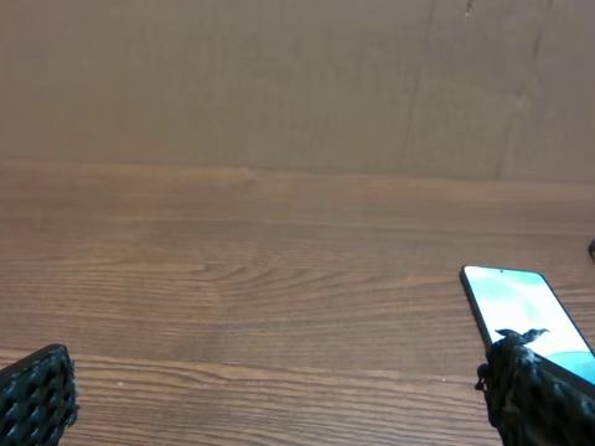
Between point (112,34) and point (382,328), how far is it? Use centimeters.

50.5

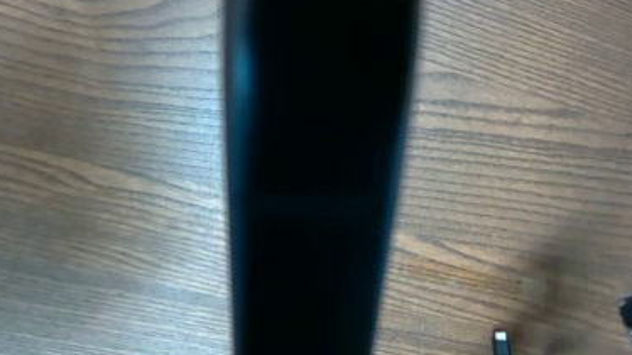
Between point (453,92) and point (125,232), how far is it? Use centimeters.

24.9

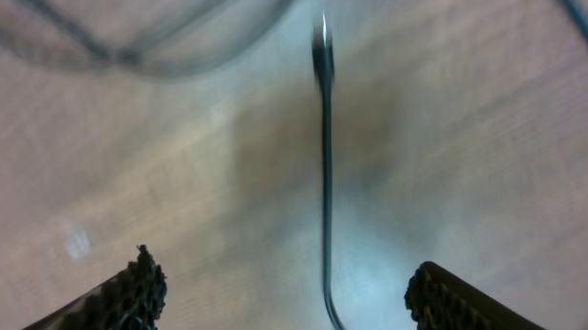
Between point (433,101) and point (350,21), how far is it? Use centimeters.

6.2

